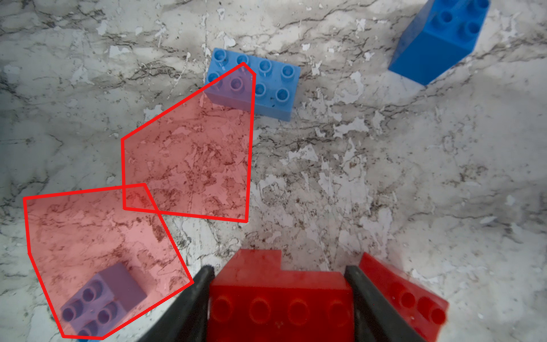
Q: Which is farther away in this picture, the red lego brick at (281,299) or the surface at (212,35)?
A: The surface at (212,35).
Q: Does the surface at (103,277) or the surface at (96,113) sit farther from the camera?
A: The surface at (96,113).
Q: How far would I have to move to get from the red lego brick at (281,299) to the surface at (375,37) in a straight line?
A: 18.5 centimeters.
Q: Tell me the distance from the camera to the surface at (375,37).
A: 15.5 centimeters.
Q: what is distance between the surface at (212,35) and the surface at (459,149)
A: 21.1 centimeters.
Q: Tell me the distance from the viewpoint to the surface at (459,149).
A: 14.5 centimeters.
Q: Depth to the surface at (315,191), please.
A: 14.5 centimeters.
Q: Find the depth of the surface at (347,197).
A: 14.3 centimeters.
